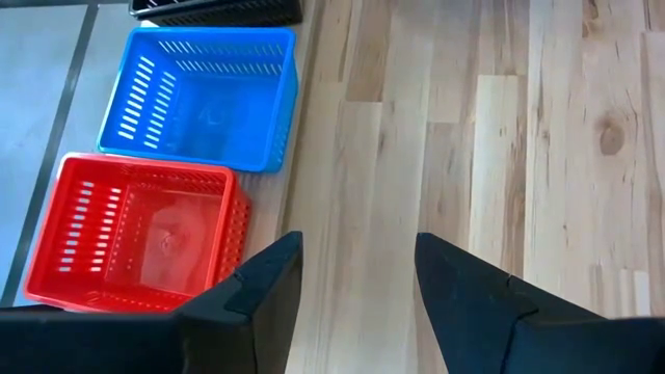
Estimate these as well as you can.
Relative to my gripper, is the black basket at (x=164, y=17) on the left or the right? Format: JSON -> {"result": "left"}
From the fingertips, how far forward (along the gripper axis) is the red basket at (x=141, y=242) in cm? No need to be exact. Format: JSON -> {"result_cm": 18}
What up/down adjustment of the end effector, in its own frame, centers it on the blue basket at (x=202, y=104) in cm? No need to be exact. Format: JSON Use signs: + is down. -> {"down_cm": -2}
Do the fingers need to come up or go down in the wrist cam's view to aim at the black basket at (x=164, y=17)? Format: JSON -> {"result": "up"}
Sideways, where's the red basket at (x=141, y=242) compared to the fingertips in cm? No need to be exact. Format: JSON Positive means left. -> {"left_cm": 19}
